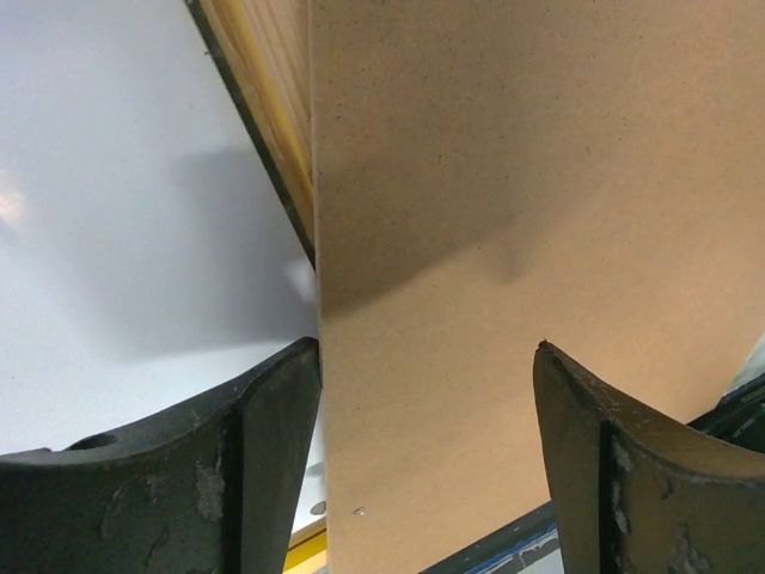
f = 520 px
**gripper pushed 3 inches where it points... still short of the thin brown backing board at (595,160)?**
No.

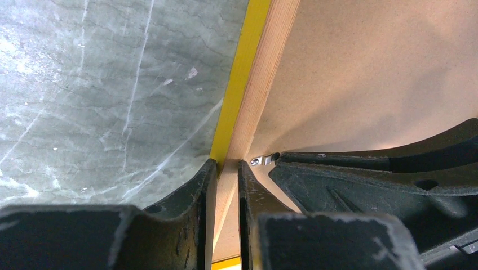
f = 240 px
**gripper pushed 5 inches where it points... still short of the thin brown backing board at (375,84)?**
No.

